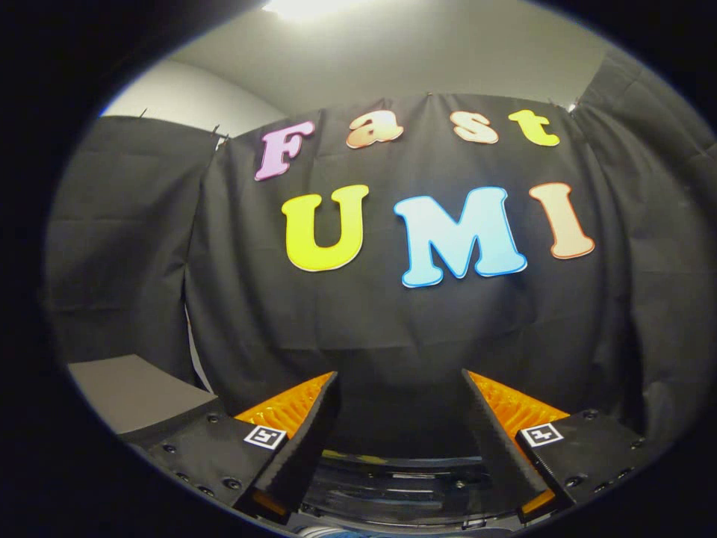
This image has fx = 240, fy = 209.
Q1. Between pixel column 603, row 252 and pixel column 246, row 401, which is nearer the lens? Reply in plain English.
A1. Pixel column 603, row 252 is nearer.

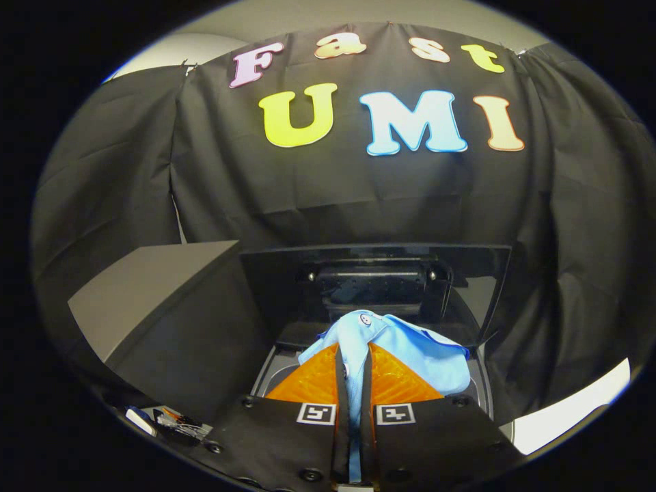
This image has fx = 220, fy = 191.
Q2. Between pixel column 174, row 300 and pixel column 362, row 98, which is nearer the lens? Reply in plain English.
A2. Pixel column 174, row 300 is nearer.

